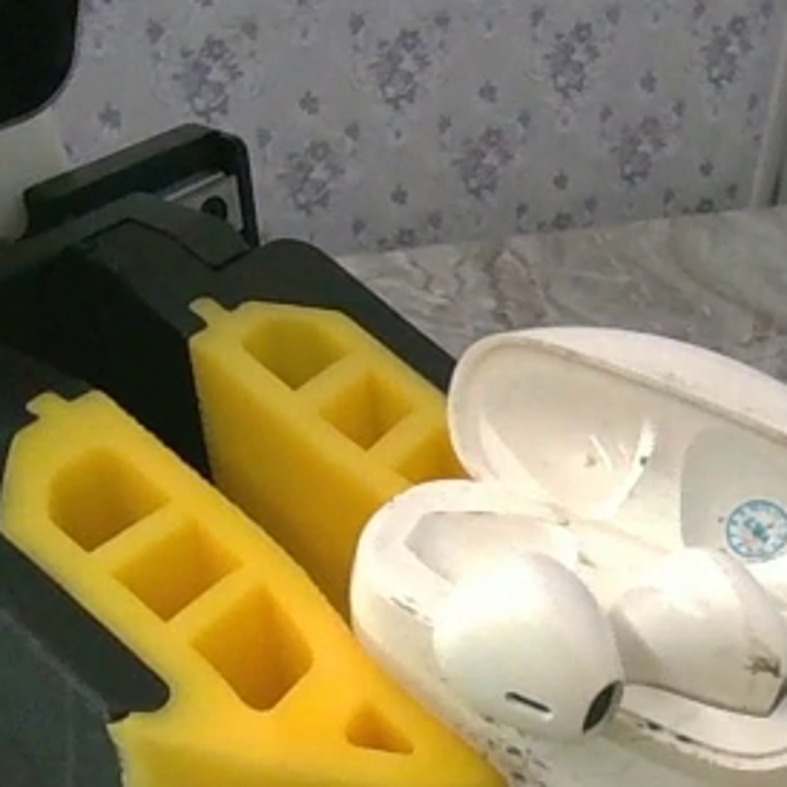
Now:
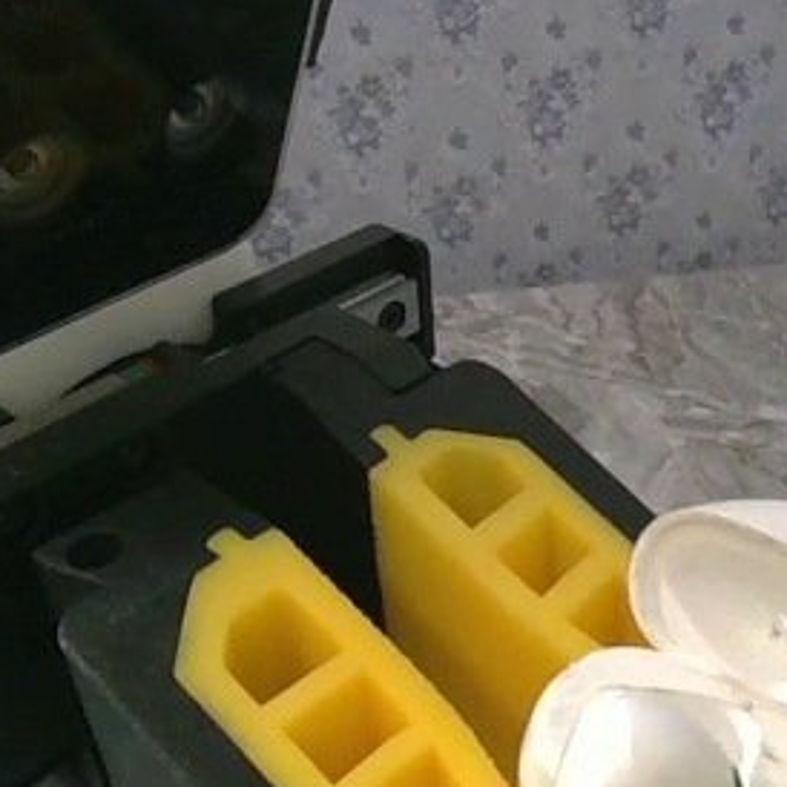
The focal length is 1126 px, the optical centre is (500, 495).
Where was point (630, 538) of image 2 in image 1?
[447, 381]
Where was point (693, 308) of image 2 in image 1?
[553, 266]
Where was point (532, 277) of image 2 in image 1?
[392, 241]
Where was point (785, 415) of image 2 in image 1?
hidden
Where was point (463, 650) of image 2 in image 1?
[274, 499]
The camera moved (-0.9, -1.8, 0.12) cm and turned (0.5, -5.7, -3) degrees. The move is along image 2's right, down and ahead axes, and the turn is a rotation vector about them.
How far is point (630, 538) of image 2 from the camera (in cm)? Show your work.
In image 1: (447, 381)
Lens distortion: small
Corrected for the turn = (447, 381) rotated by (-0.5, 5.7, 3) degrees = (565, 391)
Parallax in y = 391 − 538 = -147 px
Pixels from centre = 391 − 495 = -104 px
Depth = (focal length × move down − pixels from centre × move ahead) / parallax = (1126 × (-1.8) − (-104) × 0.12) / (-147) = (-2026.8 − (-12.48)) / (-147) = -2014.32 / (-147) = 13.7 cm
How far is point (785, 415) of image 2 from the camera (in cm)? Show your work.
In image 1: hidden, so can't triangulate
Estimated depth ≈ 59.8 cm
